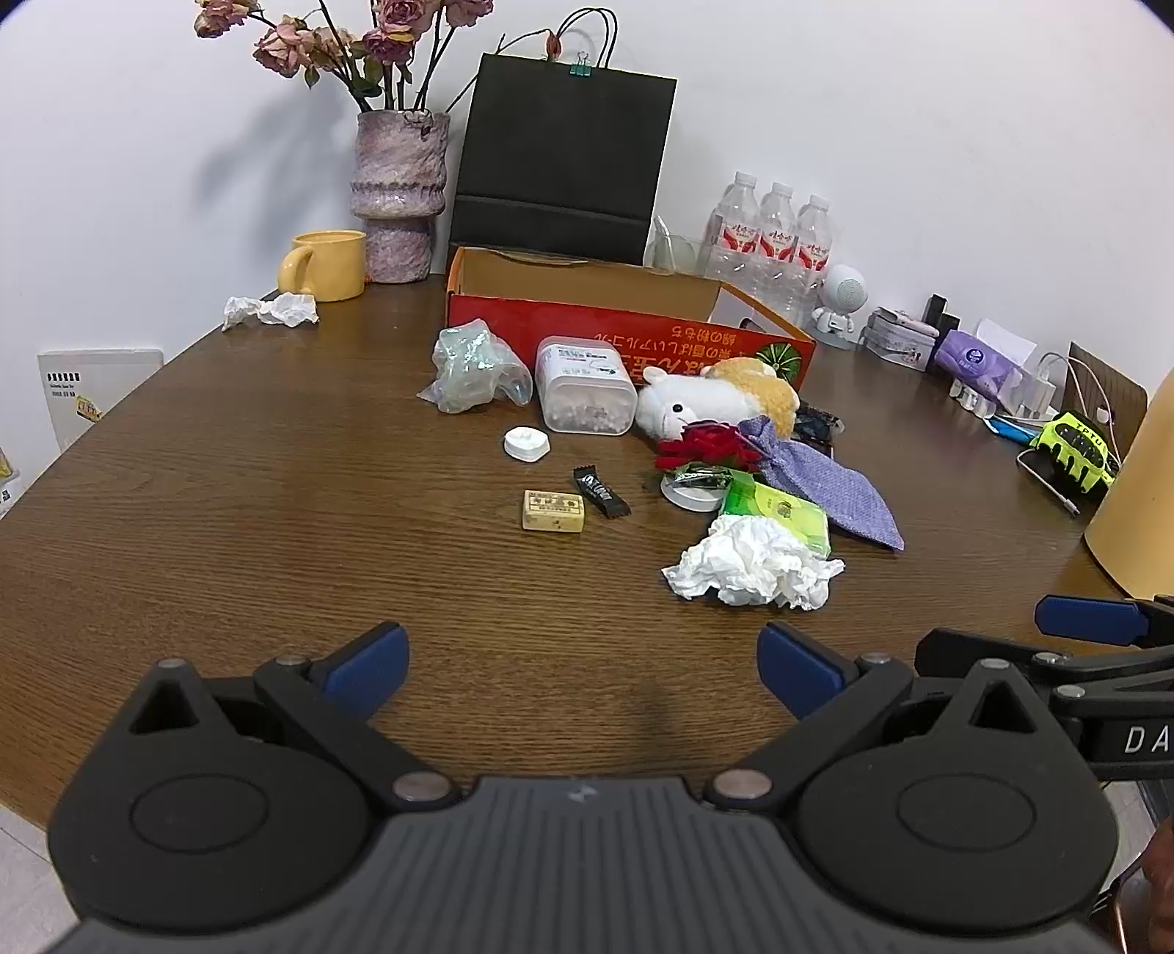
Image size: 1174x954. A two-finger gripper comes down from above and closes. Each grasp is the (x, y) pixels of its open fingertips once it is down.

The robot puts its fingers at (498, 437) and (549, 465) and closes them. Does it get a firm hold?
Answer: Yes

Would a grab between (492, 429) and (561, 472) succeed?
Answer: Yes

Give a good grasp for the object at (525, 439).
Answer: [[488, 445], [566, 454]]

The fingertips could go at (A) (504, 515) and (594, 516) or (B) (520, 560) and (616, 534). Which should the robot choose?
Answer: A

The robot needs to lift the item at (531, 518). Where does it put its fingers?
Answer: [[500, 529], [595, 509]]

